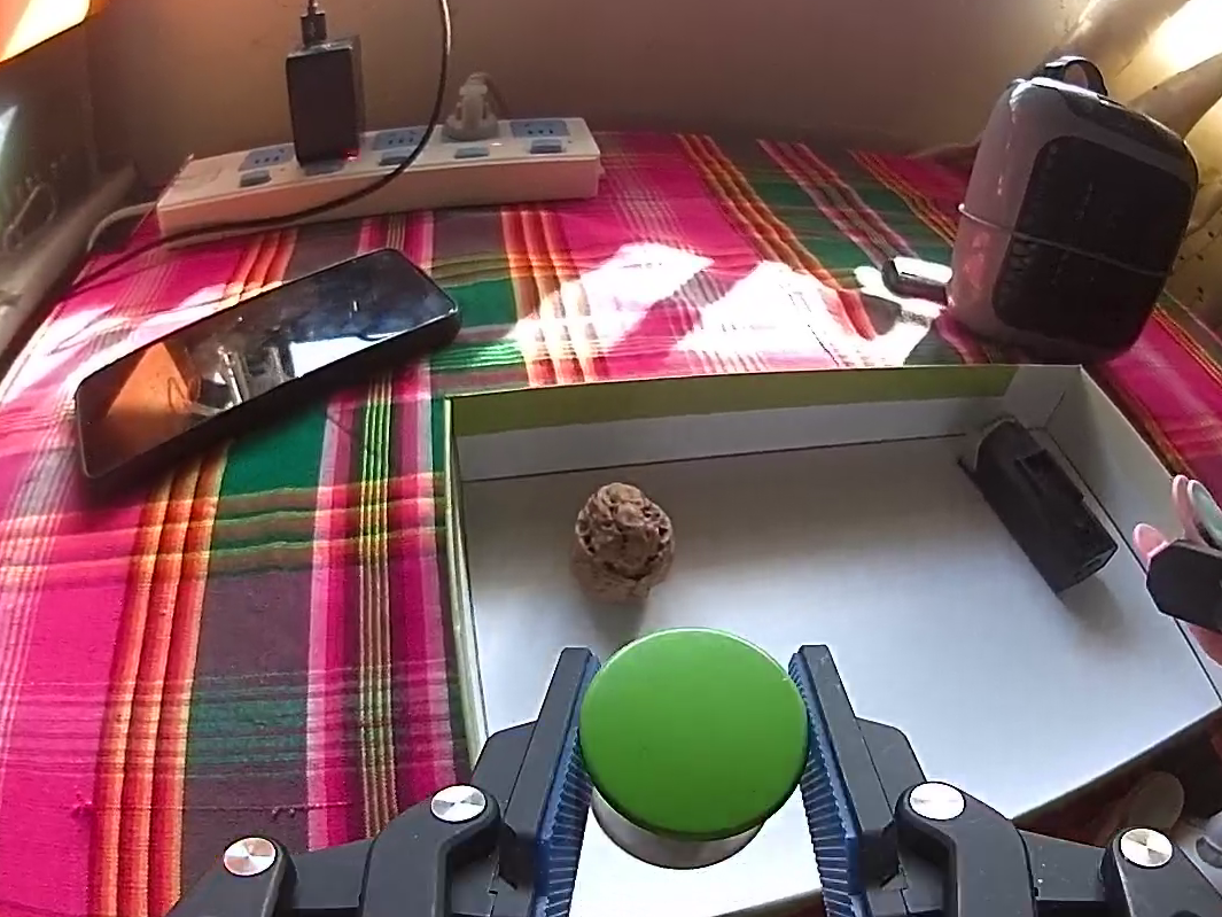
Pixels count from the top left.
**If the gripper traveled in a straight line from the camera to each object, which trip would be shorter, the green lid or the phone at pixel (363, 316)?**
the green lid

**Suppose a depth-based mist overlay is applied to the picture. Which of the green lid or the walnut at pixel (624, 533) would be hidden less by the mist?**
the green lid

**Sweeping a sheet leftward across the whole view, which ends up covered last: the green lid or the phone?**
the phone

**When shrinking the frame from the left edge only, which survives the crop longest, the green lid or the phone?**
the green lid

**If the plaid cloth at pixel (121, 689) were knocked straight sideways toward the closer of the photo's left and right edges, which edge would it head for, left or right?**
left

